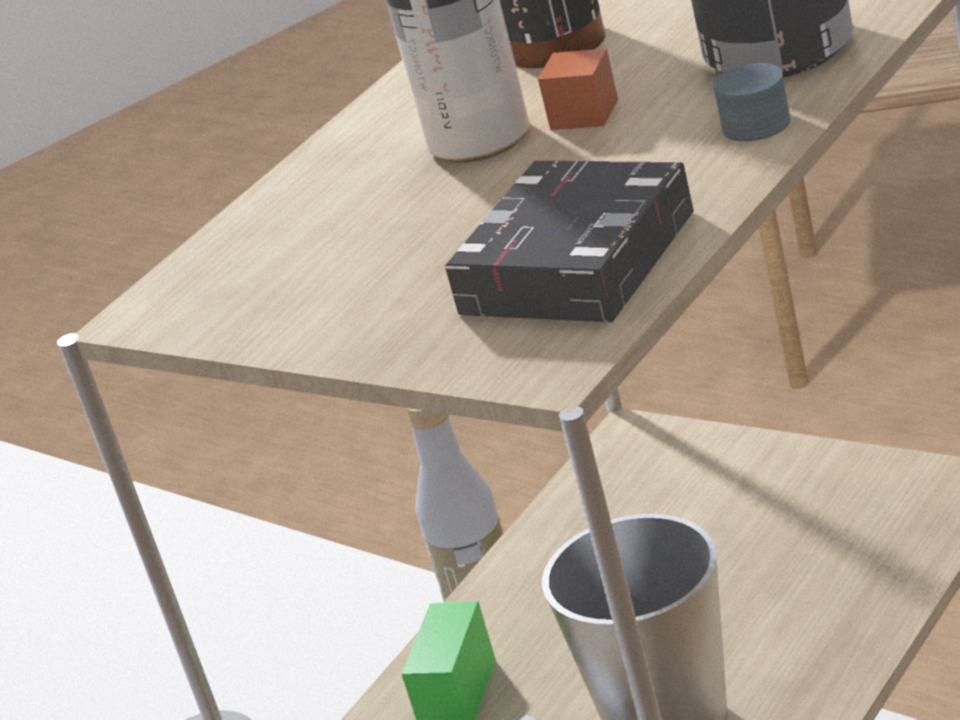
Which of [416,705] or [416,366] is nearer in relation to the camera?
[416,366]

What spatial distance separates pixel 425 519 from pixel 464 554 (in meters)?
0.040

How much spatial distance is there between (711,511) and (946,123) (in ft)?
9.055

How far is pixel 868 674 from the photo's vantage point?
48.67 inches

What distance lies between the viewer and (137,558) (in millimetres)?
2085

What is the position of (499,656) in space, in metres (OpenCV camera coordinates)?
(0.011, 0.167, 1.323)

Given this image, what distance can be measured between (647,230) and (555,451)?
2.435 m

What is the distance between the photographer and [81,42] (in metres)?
4.846

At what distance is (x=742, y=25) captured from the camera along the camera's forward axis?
1.141m

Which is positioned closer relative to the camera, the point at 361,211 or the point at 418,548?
the point at 361,211

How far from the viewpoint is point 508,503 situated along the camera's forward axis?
3360 millimetres

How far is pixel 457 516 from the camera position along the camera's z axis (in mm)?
1767

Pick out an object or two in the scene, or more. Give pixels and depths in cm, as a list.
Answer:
- cup (666, 633): 115.3 cm
- cylinder (752, 102): 109.6 cm

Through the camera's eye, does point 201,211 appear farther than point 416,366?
Yes

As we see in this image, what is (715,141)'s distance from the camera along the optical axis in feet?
3.661

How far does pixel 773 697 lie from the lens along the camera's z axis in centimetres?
123.9

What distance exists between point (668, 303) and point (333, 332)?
153 mm

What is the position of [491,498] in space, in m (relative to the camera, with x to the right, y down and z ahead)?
(0.009, 0.105, 1.787)
